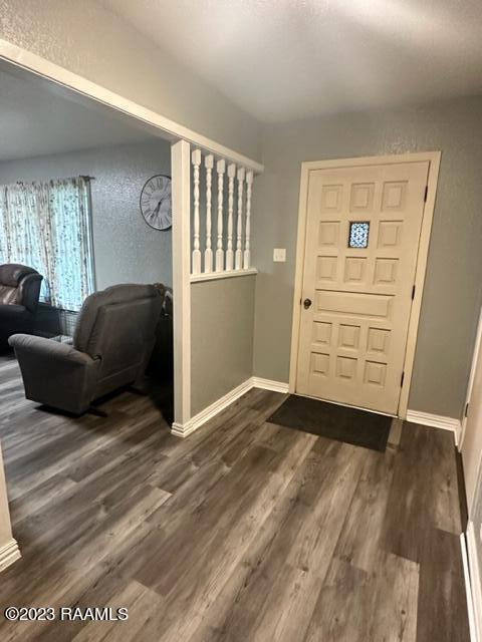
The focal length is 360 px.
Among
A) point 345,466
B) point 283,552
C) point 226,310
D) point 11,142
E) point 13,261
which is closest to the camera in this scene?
point 283,552

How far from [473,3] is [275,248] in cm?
196

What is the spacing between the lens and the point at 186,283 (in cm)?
244

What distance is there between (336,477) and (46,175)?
4844 millimetres

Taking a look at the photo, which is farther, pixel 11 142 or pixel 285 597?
pixel 11 142

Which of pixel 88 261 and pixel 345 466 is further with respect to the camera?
pixel 88 261

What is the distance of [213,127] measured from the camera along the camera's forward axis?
250 cm

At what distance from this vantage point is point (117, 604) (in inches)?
55.4

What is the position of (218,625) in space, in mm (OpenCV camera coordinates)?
(-83, 1121, 1342)

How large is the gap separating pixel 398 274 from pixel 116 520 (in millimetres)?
2495

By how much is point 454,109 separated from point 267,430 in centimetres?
262

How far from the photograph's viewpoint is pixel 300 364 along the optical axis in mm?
3336

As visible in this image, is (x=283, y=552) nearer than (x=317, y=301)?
Yes

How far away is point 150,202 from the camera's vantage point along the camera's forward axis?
13.0ft

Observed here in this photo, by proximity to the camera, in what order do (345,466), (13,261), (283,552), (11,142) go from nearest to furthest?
(283,552) → (345,466) → (11,142) → (13,261)

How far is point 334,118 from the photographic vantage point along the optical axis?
286 centimetres

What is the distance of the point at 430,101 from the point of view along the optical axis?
2539 millimetres

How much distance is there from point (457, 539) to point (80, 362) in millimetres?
2443

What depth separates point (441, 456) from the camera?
248 centimetres

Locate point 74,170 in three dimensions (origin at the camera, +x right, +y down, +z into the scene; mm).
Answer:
(-2024, -1841, 4445)

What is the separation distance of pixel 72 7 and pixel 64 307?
3.81m

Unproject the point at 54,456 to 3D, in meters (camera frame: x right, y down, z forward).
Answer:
(-1.19, 0.87, 2.33)

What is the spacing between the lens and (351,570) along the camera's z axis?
5.22 feet
